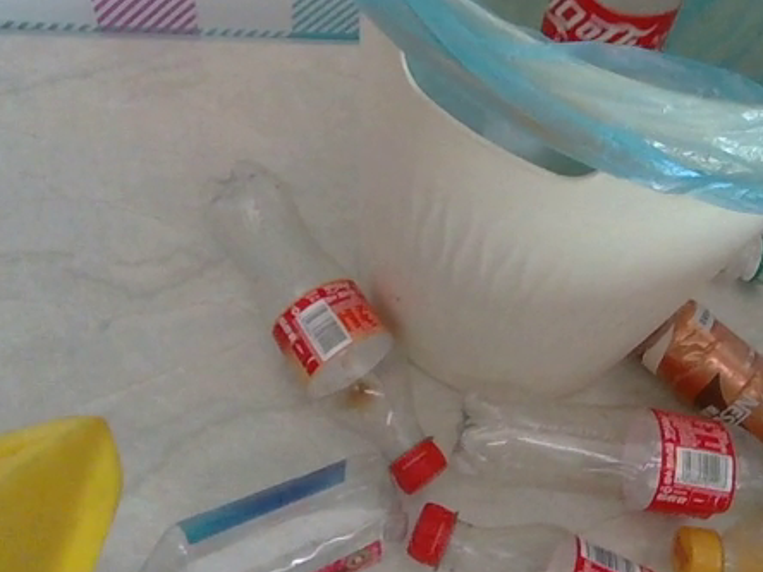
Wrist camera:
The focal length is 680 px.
**Question:** To move the bin at 512,249 off the picture by the shortest route, should it be slid left or right?
**Answer:** Right

**Question:** Rotating the image by a full turn, which half holds the loose bottles at 667,459, left or right?
**Answer:** Right

**Question:** If this image were shown on a transparent display and viewed from its front, is the brown bottle at 719,373 to the right or left of the blue-striped bottle at 256,540?
**Answer:** Right

**Question:** Printing this photo line by line beginning at the top, would the brown bottle at 719,373 start printing earlier than the blue-striped bottle at 256,540?
**Answer:** Yes

**Question:** If the gripper was sweeping leftward in the camera view to line up with the blue-striped bottle at 256,540 and stopped now, which describes its error, stopped short or overshot?
**Answer:** Stopped short

